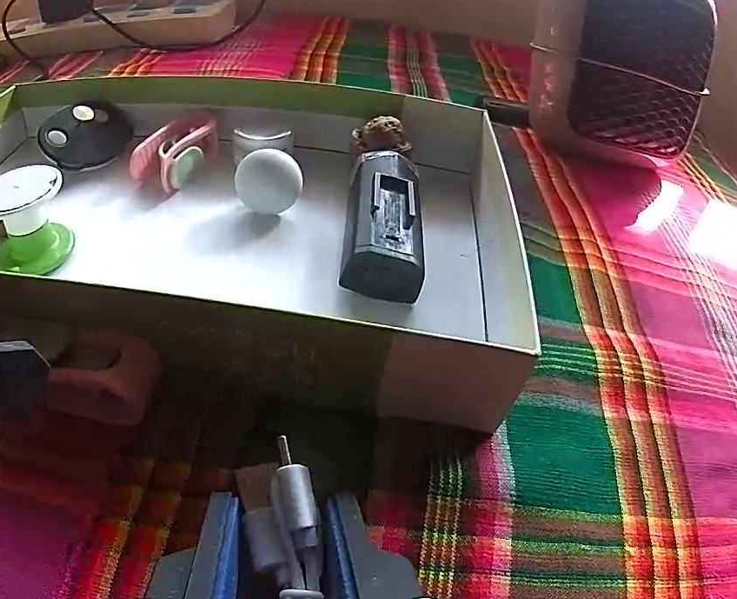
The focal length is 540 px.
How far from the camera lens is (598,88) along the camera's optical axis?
0.263m

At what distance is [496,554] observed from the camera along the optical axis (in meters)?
0.123

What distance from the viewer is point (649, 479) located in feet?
0.476

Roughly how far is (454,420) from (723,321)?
0.160m

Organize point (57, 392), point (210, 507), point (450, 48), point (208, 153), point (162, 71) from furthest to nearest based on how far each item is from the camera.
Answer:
1. point (450, 48)
2. point (162, 71)
3. point (208, 153)
4. point (57, 392)
5. point (210, 507)

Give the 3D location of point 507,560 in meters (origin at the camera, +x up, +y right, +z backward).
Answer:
(-0.064, 0.038, -0.122)

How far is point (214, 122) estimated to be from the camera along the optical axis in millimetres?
226

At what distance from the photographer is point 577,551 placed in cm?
12.5

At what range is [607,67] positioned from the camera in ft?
0.832

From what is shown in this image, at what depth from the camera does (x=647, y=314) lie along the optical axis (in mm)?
205

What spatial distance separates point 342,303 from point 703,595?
5.90 inches

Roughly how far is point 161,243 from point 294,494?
119 millimetres

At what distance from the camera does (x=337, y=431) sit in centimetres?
14.2

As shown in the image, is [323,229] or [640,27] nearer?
[323,229]

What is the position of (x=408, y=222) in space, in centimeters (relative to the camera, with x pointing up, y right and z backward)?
(2.6, 1.4, -18.2)

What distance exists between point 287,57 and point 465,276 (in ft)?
0.838

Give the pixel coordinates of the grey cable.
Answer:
[293,575]

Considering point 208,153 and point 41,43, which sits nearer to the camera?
point 208,153
